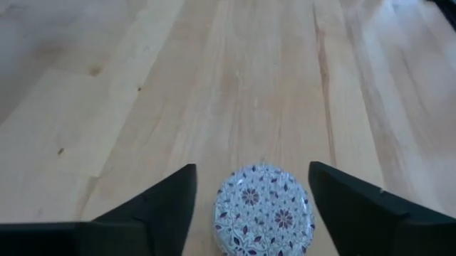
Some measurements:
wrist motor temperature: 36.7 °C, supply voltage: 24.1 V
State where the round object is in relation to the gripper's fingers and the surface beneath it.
It is on the wooden surface, between the two black gripper fingers.
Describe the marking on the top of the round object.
Dark floral pattern on white
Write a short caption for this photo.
Gripper reaching for a round patterned object
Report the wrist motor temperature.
The wrist motor temperature is 36.7 °C.
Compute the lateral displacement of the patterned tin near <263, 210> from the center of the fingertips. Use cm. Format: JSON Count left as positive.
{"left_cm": -1.0}
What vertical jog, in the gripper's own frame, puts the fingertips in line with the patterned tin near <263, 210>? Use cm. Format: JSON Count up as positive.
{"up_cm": -3.6}
